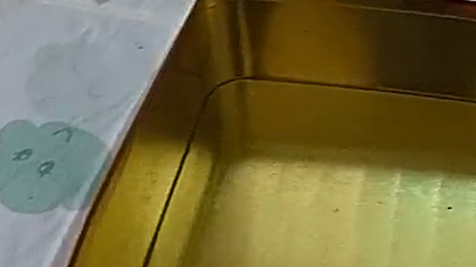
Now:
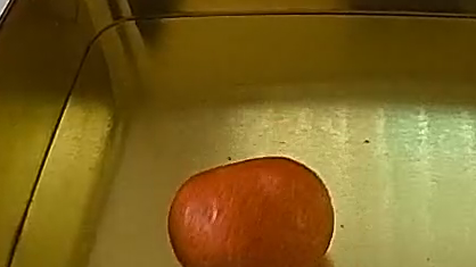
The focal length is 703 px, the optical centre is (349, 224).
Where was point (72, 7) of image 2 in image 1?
[197, 62]
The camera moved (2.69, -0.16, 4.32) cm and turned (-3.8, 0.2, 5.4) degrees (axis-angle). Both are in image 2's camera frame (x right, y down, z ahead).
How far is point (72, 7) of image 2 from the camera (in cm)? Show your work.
Same point in image 1: (197, 62)
Lens distortion: too large to triangulate
Depth by eye ≈ 20.3 cm
